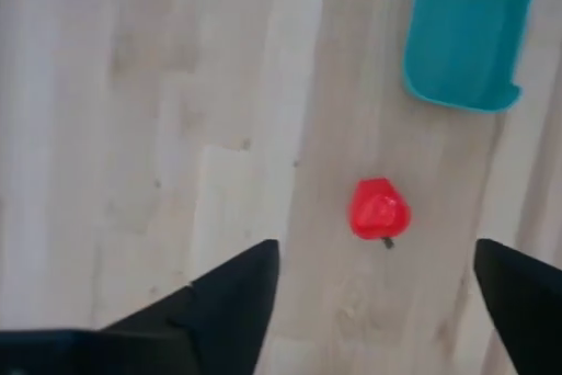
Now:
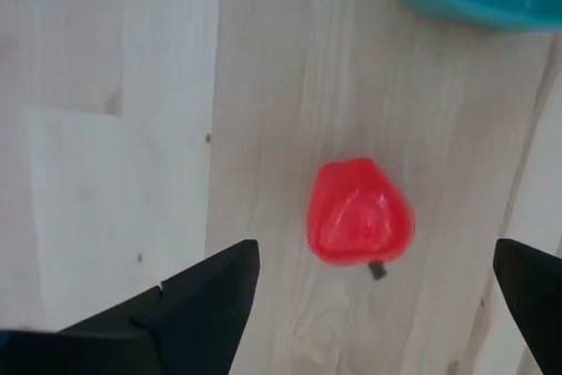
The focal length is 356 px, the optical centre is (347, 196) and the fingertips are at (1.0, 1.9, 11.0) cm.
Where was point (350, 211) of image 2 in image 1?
[373, 205]
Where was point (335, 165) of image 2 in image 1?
[367, 180]
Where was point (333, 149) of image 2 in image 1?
[366, 173]
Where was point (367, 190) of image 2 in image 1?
[383, 195]
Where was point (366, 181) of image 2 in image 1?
[383, 190]
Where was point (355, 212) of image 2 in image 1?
[376, 206]
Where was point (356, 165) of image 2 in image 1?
[378, 181]
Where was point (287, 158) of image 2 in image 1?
[339, 176]
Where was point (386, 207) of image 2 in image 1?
[393, 205]
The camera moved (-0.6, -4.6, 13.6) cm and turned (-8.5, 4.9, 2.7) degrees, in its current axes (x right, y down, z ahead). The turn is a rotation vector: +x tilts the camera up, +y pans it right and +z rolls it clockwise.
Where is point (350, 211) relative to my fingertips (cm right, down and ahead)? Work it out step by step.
Match in image 1: (373, 205)
Lens distortion: small
Corrected for the turn = (373, 205) rotated by (8.5, -4.9, -2.7) degrees = (342, 151)
Shift in y = 151 - 211 = -60 px
Pixels from centre = 151 - 196 = -45 px
Depth = (focal length * move down - pixels from centre * move ahead) / shift = (356 * (-4.6) - (-45) * 13.6) / (-60) = (-1637.6 - (-612)) / (-60) = -1025.6 / (-60) = 17.1 cm
Right of the camera = (x - centre x) * depth / focal length = (350 - 347) * 17.1 / 356 = 0.1 cm
Down from the camera = (y - centre y) * depth / focal length = (211 - 196) * 17.1 / 356 = 0.7 cm
Offset = (right, down, depth) - fingertips = (0.1, 0.7, 17.1) - (1.0, 1.9, 11.0) = (-0.9, -1.2, 6.1) cm
Between the fingers? no
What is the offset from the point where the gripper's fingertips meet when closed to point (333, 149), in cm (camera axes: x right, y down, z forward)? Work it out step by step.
Match in image 1: (366, 173)
Lens distortion: small
Corrected for the turn = (366, 173) rotated by (8.5, -4.9, -2.7) degrees = (333, 119)
Shift in y = 119 - 149 = -30 px
Pixels from centre = 119 - 196 = -77 px
Depth = (focal length * move down - pixels from centre * move ahead) / shift = (356 * (-4.6) - (-77) * 13.6) / (-30) = (-1637.6 - (-1047.2)) / (-30) = -590.4 / (-30) = 19.7 cm
Right of the camera = (x - centre x) * depth / focal length = (333 - 347) * 19.7 / 356 = -0.8 cm
Down from the camera = (y - centre y) * depth / focal length = (149 - 196) * 19.7 / 356 = -2.6 cm
Offset = (right, down, depth) - fingertips = (-0.8, -2.6, 19.7) - (1.0, 1.9, 11.0) = (-1.8, -4.5, 8.7) cm
Between the fingers? no
